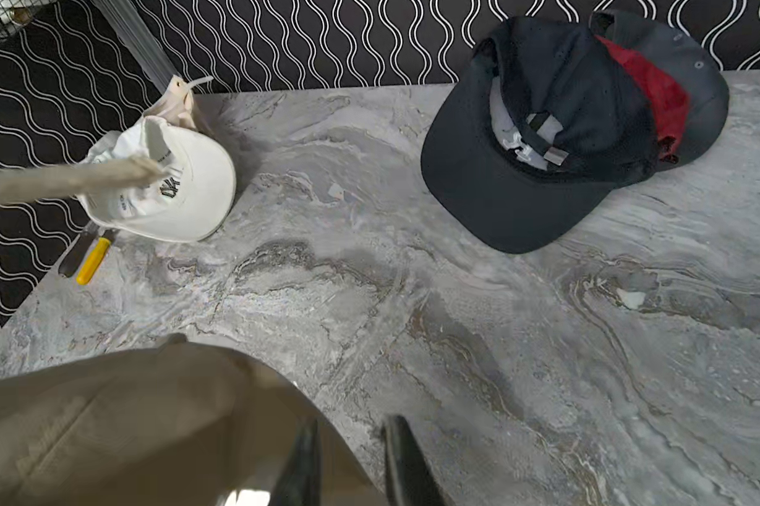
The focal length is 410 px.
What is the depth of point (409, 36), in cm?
64.8
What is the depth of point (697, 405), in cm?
31.7
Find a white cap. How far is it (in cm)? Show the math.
Position in the image: (179, 209)
Opposite edges: (145, 236), (173, 125)
Size in the image = √((173 − 145)² + (236 − 125)²) = 114 px
Physical size ≈ 17.6 cm
Depth = focal length × physical size ÷ size in the image = 410 × 17.6 ÷ 114 = 63.3 cm
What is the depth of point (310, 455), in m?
0.080
